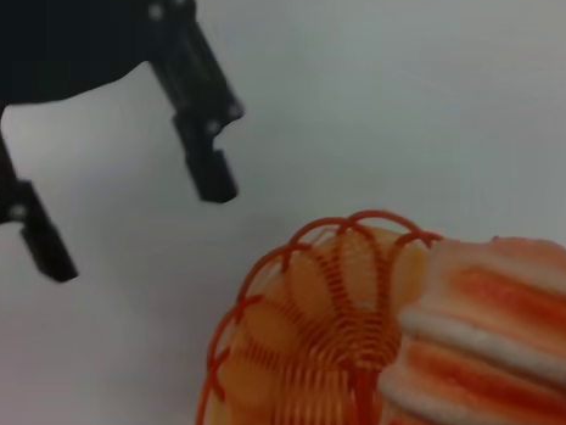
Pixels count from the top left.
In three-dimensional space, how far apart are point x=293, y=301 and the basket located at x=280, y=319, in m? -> Around 0.010m.
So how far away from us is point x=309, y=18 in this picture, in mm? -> Around 409mm.
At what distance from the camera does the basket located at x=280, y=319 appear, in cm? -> Around 31.8cm.
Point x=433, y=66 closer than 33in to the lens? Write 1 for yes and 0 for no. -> 1
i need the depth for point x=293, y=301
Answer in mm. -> Around 321mm.
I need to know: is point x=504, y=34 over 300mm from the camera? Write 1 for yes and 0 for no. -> 1
